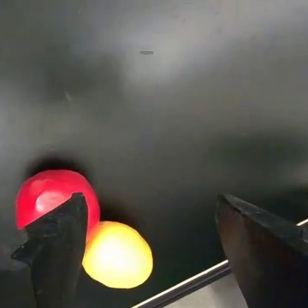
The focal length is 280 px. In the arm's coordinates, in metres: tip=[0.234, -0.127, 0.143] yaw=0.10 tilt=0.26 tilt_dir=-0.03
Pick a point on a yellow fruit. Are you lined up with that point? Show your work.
Yellow fruit: at (118, 255)
Going straight down, the gripper lands at: (97, 116)
Gap right in the picture: about 0.007 m
Gap up in the picture: about -0.115 m
Picture right, in the arm's axes = (cos(yaw), sin(yaw)) = (cos(0.10), sin(0.10)) = (0.995, 0.100)
Picture up, in the arm's axes = (-sin(yaw), cos(yaw)) = (-0.100, 0.995)
Move = gap right * picture right + gap up * picture up = 0.007 * (0.995, 0.100) + (-0.115) * (-0.100, 0.995) = (0.018, -0.114) m
New position = tip + move = (0.234, -0.127) + (0.018, -0.114) = (0.252, -0.241) m
Distance to move = sqrt(0.018^2 + (-0.114)^2) = 0.115 m
Lined up (within 0.02 m)? 0.115 >= 0.02, so no
